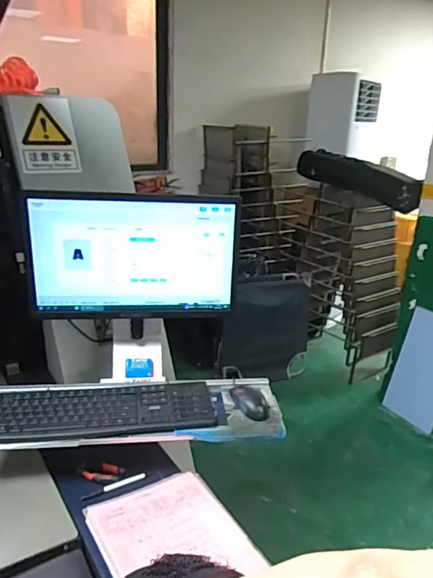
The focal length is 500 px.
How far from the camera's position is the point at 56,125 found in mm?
1334

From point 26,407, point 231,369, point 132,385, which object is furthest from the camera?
point 231,369

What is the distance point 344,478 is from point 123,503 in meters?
1.71

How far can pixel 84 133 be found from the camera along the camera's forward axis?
1.37 metres

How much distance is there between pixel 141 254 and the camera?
3.479ft

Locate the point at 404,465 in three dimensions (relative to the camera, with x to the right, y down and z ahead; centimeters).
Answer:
(94.0, 88.7, 241.3)

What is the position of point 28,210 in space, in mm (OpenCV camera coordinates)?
(-359, -148, 984)

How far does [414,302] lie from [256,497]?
1.40 metres

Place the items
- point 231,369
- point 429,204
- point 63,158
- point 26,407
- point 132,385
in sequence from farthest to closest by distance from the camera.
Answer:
point 231,369
point 429,204
point 63,158
point 132,385
point 26,407

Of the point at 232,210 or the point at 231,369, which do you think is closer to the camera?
the point at 232,210

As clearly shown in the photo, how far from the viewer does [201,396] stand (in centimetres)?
106.9

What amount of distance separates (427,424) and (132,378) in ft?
6.74

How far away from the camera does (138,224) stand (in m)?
1.03

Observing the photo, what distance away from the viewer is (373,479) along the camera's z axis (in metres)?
2.34

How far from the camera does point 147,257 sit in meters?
1.06

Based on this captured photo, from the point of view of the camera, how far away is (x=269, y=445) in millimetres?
2460

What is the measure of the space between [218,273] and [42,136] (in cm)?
61.5

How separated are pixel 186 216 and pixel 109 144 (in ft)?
1.58

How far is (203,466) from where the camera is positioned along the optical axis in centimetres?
213.0

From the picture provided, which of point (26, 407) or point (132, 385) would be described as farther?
point (132, 385)

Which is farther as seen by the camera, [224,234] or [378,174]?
[378,174]

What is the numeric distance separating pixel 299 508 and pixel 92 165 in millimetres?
1674

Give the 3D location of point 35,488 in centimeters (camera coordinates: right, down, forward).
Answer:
(-34.6, 38.2, 94.3)
